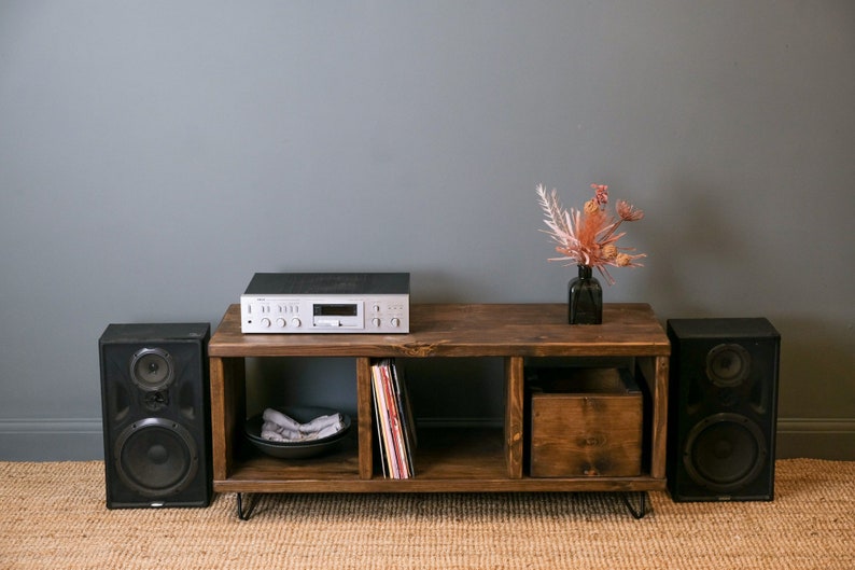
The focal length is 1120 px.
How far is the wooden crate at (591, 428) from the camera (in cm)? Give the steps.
Opposite edges: (527, 422), (643, 422)
Real size ≈ 27.2 cm
Size in the image = 643 - 527 = 116 px
Depth = focal length * real size / size in the image = 1120 * 27.2 / 116 = 262.6 cm
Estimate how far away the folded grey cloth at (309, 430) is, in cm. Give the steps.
Opposite edges: (262, 423), (344, 429)
Real size ≈ 21.1 cm
Size in the image = sqrt((344 - 262)^2 + (429 - 423)^2) = 82 px
Depth = focal length * real size / size in the image = 1120 * 21.1 / 82 = 288.2 cm
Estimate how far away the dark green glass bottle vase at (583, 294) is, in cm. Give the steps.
Opposite edges: (584, 265), (584, 324)
Real size ≈ 14.4 cm
Size in the image = 324 - 265 = 59 px
Depth = focal length * real size / size in the image = 1120 * 14.4 / 59 = 273.4 cm
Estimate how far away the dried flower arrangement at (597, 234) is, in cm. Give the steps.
Opposite edges: (543, 215), (643, 215)
Real size ≈ 24.2 cm
Size in the image = 643 - 543 = 100 px
Depth = focal length * real size / size in the image = 1120 * 24.2 / 100 = 271.0 cm
